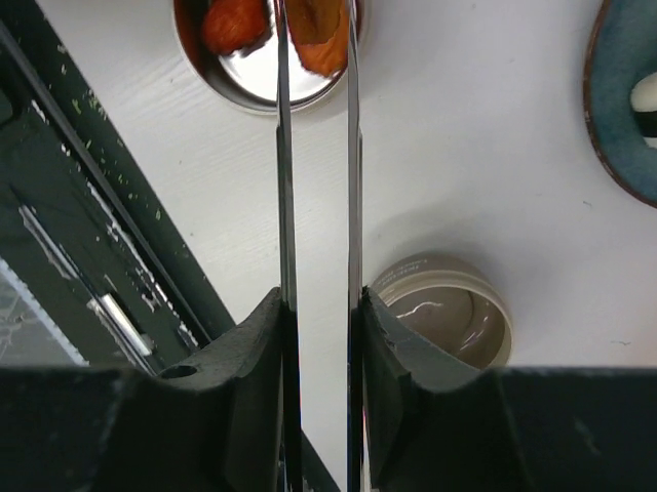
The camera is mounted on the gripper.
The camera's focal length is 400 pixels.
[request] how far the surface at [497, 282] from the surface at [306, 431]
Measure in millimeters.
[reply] ~240 mm
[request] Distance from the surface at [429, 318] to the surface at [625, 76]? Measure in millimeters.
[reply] ~218 mm
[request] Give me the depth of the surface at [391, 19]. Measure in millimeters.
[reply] ~263 mm
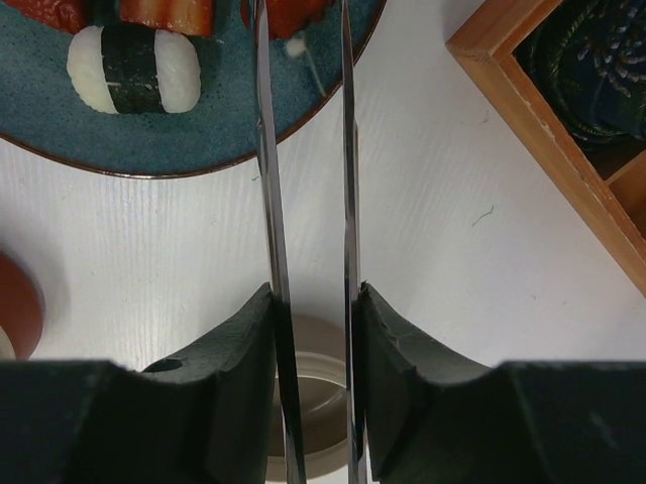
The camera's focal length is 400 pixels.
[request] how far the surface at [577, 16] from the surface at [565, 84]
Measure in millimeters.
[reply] ~25 mm
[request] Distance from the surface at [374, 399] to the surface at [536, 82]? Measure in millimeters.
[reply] ~153 mm
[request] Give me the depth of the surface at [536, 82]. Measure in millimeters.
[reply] ~164 mm
